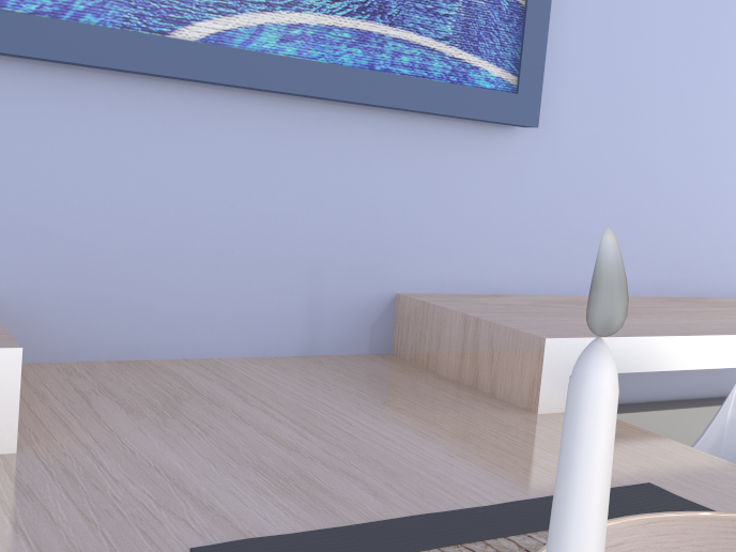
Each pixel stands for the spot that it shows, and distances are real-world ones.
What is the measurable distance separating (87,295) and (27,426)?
399 mm

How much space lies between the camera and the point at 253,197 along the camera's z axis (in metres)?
1.70

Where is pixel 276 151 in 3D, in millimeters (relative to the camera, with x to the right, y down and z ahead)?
(-163, -223, 1710)

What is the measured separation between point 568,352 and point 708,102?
3.38 feet

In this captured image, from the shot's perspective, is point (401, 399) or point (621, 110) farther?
point (621, 110)

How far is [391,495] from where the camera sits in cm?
106

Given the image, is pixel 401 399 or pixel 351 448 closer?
pixel 351 448

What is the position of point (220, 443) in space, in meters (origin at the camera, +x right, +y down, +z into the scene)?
(-0.18, 0.21, 1.21)

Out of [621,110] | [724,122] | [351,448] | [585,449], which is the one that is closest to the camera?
[585,449]

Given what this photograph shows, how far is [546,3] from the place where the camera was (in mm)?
1863

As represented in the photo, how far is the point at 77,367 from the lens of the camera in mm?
1556

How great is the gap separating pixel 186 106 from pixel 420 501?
861 mm

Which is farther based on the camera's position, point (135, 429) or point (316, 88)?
point (316, 88)

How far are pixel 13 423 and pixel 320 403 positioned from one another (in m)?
0.47

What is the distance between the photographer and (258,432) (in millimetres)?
1270

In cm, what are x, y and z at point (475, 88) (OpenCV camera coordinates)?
(21, -36, 181)

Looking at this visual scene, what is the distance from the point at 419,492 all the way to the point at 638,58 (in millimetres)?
1370

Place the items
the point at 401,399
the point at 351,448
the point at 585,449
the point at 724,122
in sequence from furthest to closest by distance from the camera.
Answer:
the point at 724,122 > the point at 401,399 > the point at 351,448 > the point at 585,449

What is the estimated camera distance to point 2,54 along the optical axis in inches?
56.2

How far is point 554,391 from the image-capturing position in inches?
59.1

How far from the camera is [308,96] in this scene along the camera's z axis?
1.67 m

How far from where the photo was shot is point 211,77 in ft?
5.12

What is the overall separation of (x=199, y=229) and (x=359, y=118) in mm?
369
